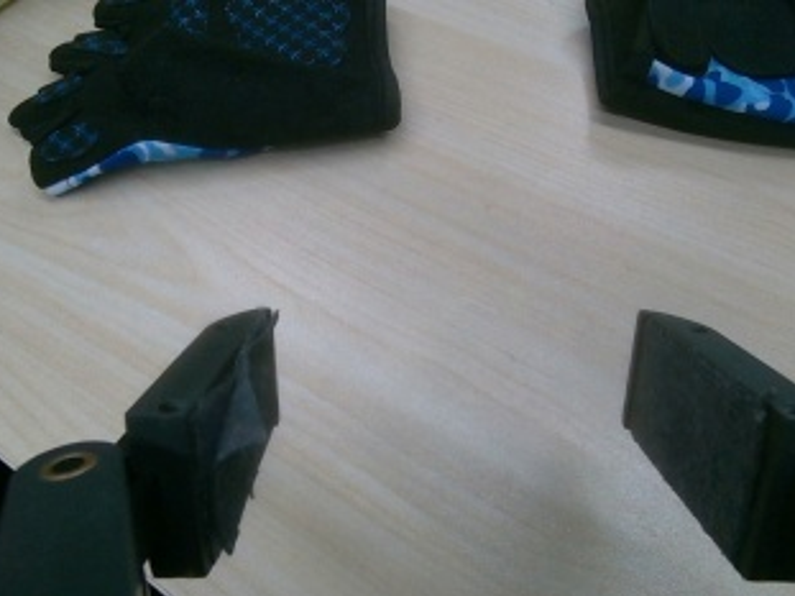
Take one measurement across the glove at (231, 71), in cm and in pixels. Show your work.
Real span ≈ 12.1 cm
Edges: (12, 114), (383, 42)
Span in the image = √((383 − 12)² + (114 − 42)²) = 378 px
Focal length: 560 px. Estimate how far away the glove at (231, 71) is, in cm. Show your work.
Distance from the camera = focal length × real span / span in the image = 560 × 12.1 / 378 = 17.9 cm
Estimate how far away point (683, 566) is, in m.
0.118
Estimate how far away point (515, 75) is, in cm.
18.8
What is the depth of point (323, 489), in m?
0.129
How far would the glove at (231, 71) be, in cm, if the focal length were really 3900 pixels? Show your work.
Distance from the camera = focal length × real span / span in the image = 3900 × 12.1 / 378 = 124.8 cm
